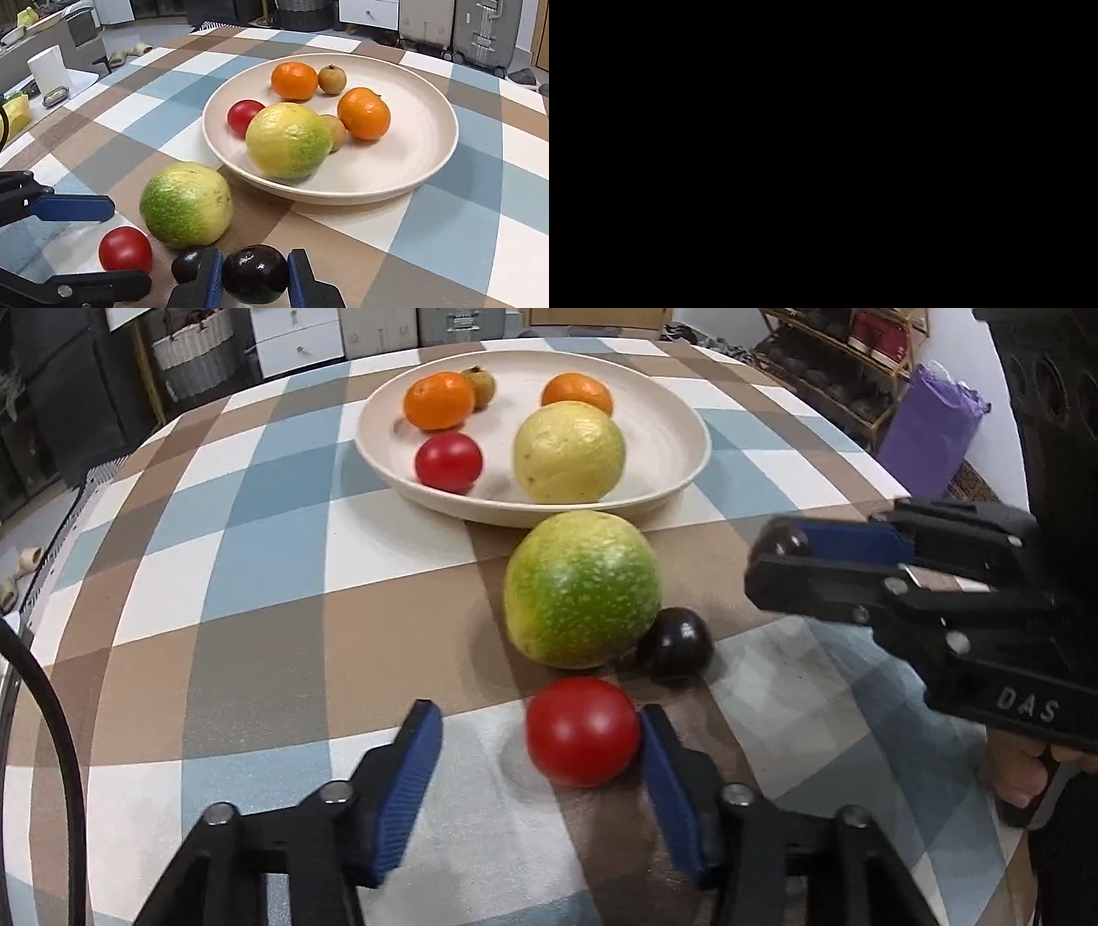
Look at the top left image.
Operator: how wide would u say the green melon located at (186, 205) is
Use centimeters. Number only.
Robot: 5.1
